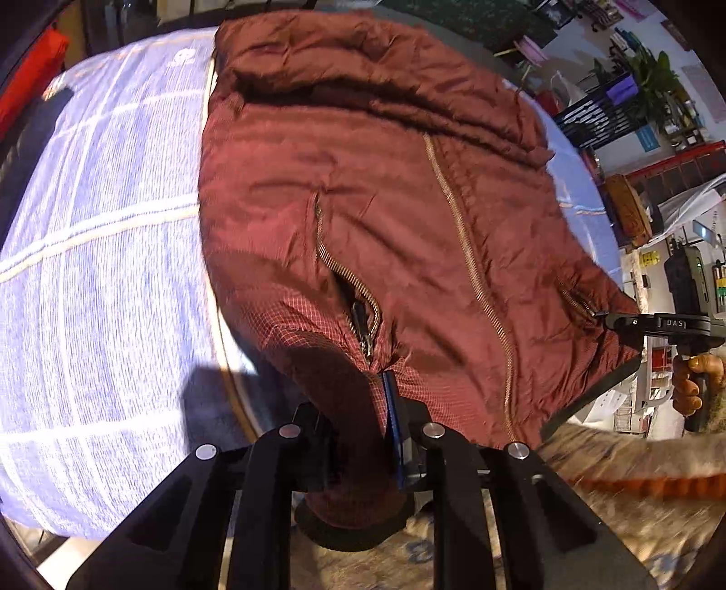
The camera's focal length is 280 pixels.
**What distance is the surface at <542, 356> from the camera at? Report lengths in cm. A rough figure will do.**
26

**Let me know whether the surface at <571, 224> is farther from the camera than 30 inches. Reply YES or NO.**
NO

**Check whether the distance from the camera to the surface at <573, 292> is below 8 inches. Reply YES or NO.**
NO

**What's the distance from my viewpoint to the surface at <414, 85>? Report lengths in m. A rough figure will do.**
0.22

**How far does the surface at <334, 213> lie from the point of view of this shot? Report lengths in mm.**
216

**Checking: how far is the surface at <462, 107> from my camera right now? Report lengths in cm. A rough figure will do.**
26

